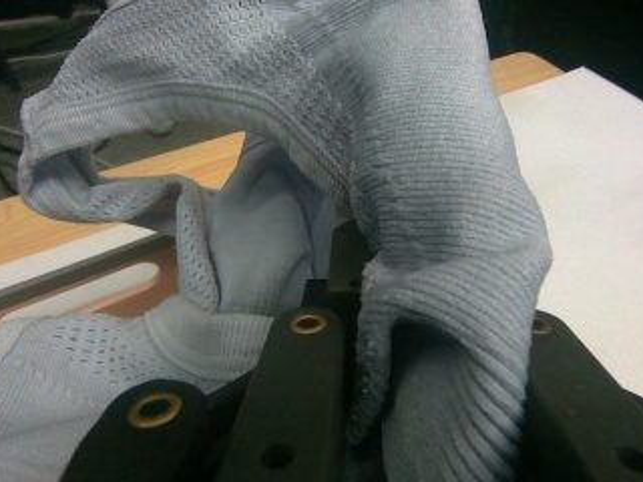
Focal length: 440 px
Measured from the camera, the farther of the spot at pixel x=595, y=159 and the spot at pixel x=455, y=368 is the spot at pixel x=595, y=159.
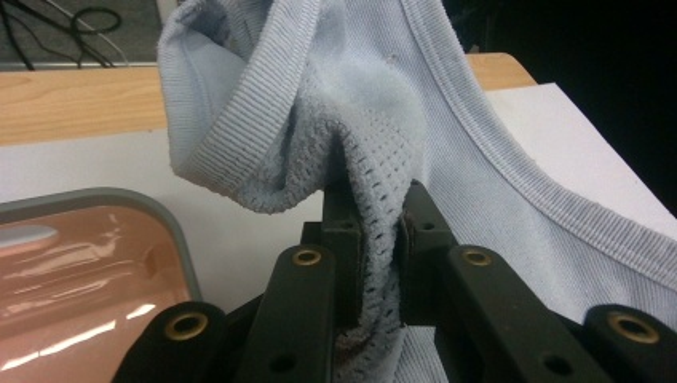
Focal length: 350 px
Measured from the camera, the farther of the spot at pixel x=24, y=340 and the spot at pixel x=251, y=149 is the spot at pixel x=24, y=340.
